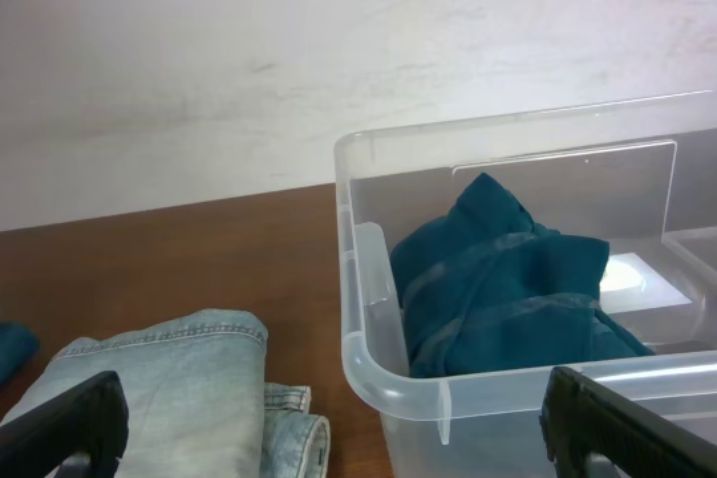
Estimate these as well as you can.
- left or right to line up w/ the cloth near column 498, row 278?
- right
- What is the projected distance from the fingertips to the cloth near column 498, row 278 along the approach direction? I need it in cm. Roughly is fine.
- 17 cm
- Is the container near column 634, row 173 right of the gripper or left of it?
- right
- How far does the arm still need to advance before the fingertips are even with the container near column 634, row 173? I need it in cm. Roughly is fine.
- 29 cm
